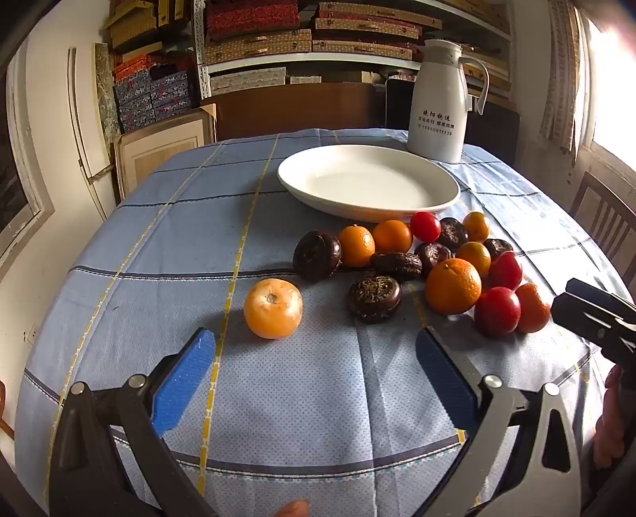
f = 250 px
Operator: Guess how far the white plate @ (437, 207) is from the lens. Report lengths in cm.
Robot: 23.2 cm.
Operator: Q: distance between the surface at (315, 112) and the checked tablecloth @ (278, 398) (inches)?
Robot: 49.8 in.
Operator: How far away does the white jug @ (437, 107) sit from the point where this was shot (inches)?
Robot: 15.6 in.
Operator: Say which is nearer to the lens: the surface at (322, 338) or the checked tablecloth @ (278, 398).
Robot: The checked tablecloth @ (278, 398).
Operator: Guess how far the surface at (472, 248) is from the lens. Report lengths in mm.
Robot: 193 mm.
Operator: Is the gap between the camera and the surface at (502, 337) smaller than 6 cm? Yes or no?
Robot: No.
